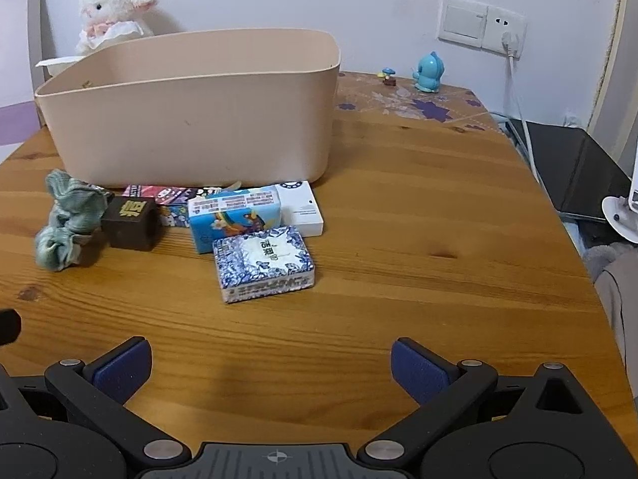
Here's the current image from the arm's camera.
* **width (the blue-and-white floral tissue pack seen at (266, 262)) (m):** 0.065
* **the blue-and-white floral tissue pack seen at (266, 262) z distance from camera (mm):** 257
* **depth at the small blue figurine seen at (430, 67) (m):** 0.537
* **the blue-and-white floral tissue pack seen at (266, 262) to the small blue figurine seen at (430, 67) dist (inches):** 19.6
